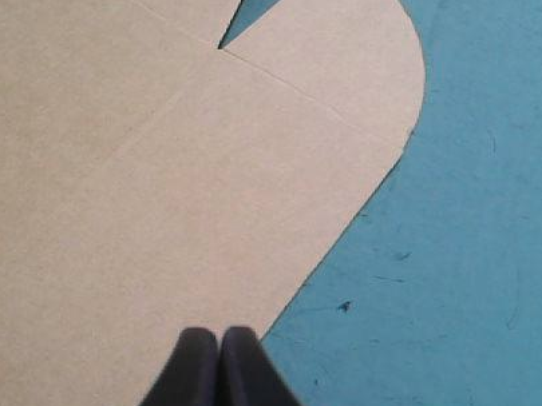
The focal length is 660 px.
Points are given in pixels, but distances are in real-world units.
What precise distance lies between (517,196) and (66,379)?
0.656 feet

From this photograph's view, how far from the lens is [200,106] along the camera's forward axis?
30.5cm

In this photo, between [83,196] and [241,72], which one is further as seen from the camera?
[241,72]

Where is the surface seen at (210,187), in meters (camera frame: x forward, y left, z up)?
(0.283, 0.026, 0.007)

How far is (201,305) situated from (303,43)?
0.479 ft

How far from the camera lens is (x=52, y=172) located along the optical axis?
0.279m

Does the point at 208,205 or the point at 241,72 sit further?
the point at 241,72

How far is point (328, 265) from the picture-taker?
27.1 cm

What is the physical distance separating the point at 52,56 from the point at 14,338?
141mm

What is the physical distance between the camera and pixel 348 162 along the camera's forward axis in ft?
0.973

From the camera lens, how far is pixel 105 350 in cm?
24.3

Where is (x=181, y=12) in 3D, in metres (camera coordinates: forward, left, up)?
(0.333, 0.045, 0.097)

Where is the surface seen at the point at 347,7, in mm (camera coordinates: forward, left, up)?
(344, -38, 100)

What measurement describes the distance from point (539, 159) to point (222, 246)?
0.483ft

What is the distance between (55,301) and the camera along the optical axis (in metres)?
0.250

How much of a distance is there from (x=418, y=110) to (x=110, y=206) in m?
0.148

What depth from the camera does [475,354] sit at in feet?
0.847

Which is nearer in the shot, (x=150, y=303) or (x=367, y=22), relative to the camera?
(x=150, y=303)

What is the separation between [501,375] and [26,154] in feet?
0.694

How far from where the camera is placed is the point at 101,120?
29.5 centimetres

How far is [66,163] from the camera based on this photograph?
282mm
